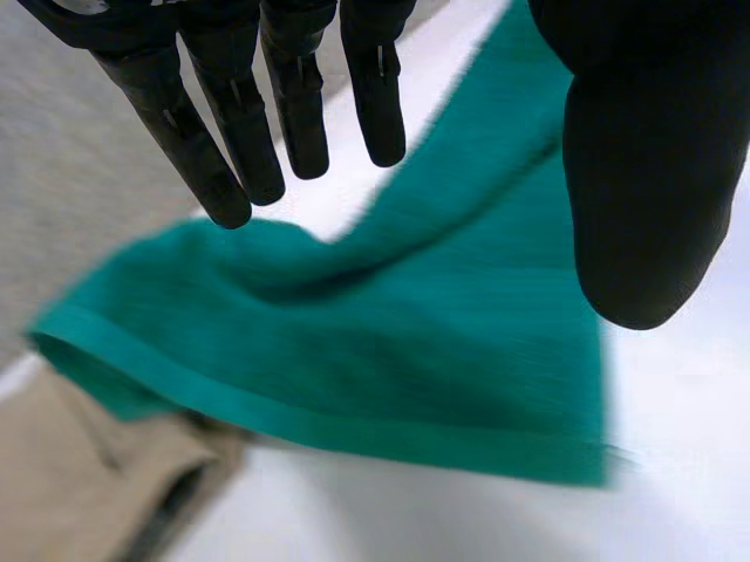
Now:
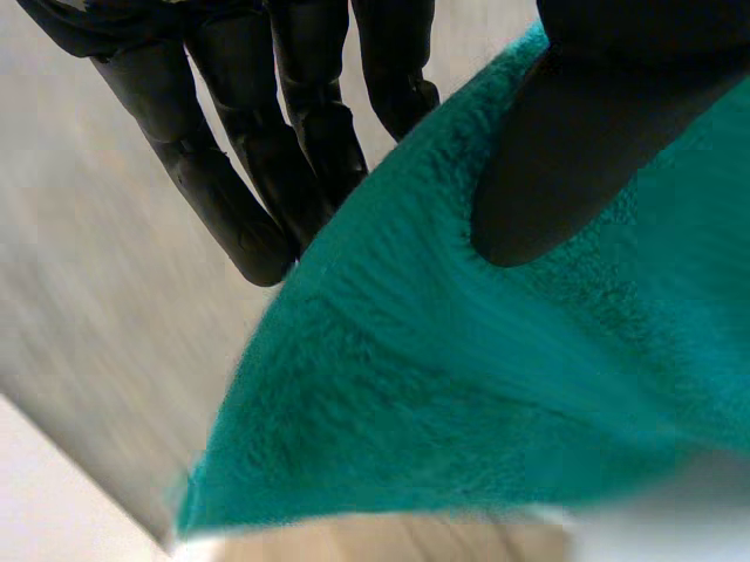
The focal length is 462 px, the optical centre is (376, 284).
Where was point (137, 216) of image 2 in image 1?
out of view
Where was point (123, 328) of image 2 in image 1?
out of view
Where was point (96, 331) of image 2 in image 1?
out of view
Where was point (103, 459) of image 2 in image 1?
out of view
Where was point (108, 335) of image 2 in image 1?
out of view
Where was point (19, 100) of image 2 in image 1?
out of view
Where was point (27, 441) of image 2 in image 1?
out of view
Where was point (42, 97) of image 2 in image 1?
out of view
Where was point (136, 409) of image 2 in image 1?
out of view
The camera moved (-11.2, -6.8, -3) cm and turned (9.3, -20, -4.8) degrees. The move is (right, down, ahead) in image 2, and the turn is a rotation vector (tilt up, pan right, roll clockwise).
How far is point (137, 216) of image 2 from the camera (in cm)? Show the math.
In image 1: out of view, so can't triangulate
Depth by eye ≈ 57.0 cm
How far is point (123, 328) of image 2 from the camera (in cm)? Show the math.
In image 1: out of view, so can't triangulate
Depth by eye ≈ 58.5 cm
